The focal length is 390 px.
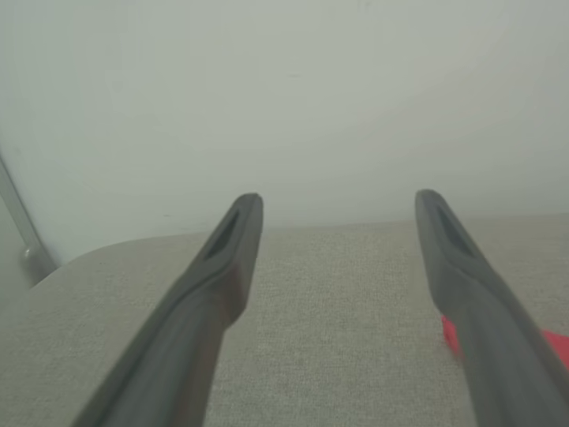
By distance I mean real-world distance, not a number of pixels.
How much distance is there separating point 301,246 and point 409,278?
139 millimetres

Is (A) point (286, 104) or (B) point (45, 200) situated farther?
(B) point (45, 200)

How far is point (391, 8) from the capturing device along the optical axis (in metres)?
0.494

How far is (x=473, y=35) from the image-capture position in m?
0.485

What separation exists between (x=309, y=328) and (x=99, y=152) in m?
0.550

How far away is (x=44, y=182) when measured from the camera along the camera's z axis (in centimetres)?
77.3

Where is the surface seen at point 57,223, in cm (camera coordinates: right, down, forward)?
(-42.7, 1.6, 81.7)

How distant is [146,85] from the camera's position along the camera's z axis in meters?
0.632

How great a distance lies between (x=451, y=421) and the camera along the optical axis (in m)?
0.229

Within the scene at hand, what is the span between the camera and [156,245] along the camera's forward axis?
526mm

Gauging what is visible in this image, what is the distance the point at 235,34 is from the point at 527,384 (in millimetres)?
594

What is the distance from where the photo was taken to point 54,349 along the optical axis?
371 millimetres

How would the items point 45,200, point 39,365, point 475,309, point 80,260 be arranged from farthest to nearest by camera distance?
point 45,200, point 80,260, point 39,365, point 475,309

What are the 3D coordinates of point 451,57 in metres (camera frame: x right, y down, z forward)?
(0.237, -0.224, 0.505)

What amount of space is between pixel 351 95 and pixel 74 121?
465 mm

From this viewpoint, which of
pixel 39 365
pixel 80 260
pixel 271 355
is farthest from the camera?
pixel 80 260

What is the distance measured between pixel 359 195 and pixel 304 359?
387 mm

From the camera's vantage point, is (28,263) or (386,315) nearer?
(386,315)

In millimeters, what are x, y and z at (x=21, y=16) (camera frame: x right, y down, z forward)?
(-398, -301, 620)

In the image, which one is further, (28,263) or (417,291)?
(28,263)

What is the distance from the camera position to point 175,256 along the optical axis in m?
0.483

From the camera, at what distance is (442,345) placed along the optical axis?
0.277 meters

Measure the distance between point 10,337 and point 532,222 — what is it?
21.14 inches
